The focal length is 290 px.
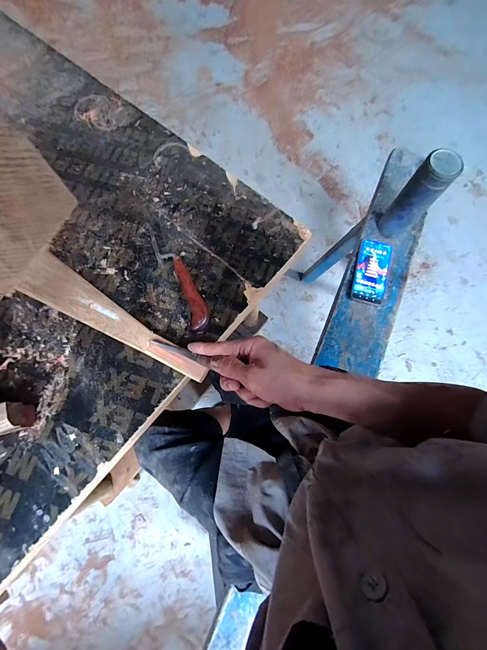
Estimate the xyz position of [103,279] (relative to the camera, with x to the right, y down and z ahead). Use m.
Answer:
(-0.221, -0.072, 0.457)

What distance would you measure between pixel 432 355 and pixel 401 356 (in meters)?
0.133

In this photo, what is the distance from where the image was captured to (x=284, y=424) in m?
0.486

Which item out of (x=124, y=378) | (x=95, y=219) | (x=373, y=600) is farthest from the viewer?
(x=95, y=219)

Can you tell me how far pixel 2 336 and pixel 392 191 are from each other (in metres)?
0.894

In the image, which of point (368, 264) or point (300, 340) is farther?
point (300, 340)

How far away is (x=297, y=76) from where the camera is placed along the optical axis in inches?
57.65

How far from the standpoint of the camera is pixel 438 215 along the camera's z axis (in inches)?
49.19

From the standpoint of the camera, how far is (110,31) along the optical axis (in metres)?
1.509

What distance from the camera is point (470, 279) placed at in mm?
1221

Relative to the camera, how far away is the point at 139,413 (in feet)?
1.333

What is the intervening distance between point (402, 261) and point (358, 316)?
0.187 m

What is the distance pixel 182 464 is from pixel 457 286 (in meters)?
1.194

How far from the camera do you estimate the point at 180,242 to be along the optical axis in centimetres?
47.6

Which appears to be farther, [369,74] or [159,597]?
[369,74]

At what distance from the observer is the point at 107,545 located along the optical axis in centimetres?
95.5

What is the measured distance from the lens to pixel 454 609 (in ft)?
0.522

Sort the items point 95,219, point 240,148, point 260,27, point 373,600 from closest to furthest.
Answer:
1. point 373,600
2. point 95,219
3. point 240,148
4. point 260,27

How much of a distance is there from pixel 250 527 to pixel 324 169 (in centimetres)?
140.8

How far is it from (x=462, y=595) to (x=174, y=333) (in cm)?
38.2

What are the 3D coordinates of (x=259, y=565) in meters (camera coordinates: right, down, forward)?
(0.022, 0.335, 0.404)

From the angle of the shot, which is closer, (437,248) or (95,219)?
(95,219)

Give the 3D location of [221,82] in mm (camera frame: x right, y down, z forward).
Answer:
(-109, -1197, 1437)
